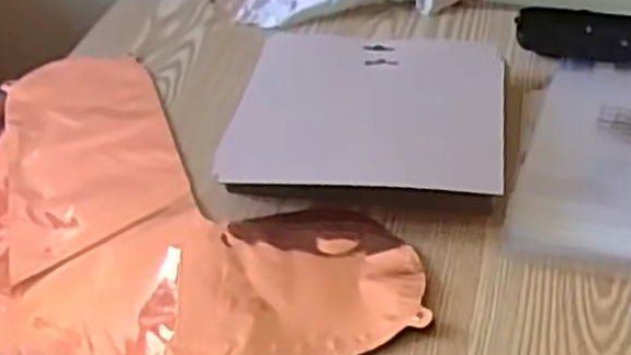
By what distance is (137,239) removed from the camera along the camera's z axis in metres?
0.59

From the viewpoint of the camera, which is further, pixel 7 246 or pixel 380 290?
pixel 7 246

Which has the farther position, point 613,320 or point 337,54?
point 337,54

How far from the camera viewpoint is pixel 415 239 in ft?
1.86

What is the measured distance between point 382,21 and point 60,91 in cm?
29.9

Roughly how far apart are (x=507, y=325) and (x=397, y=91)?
22.8cm

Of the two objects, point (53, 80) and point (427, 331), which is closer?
point (427, 331)

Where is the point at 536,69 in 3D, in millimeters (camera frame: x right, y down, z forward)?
(188, -92, 709)

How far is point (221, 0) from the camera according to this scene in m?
0.86

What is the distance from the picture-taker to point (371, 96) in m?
0.66

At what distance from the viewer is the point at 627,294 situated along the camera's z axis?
0.51 m

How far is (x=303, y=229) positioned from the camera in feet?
1.92

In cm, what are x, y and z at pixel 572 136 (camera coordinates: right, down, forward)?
(19.3, -3.1, 62.5)

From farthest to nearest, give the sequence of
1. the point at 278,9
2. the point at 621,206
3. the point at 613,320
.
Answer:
1. the point at 278,9
2. the point at 621,206
3. the point at 613,320

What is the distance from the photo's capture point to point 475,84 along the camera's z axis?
654 mm

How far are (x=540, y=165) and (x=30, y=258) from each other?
36.2 centimetres

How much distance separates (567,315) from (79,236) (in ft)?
1.09

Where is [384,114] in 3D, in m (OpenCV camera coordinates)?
(0.054, -0.048, 0.647)

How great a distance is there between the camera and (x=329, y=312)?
51.8cm

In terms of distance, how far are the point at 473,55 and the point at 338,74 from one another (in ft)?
0.36

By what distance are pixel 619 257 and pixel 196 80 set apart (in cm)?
39.3

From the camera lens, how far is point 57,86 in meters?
0.75

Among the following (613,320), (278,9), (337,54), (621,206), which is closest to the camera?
(613,320)
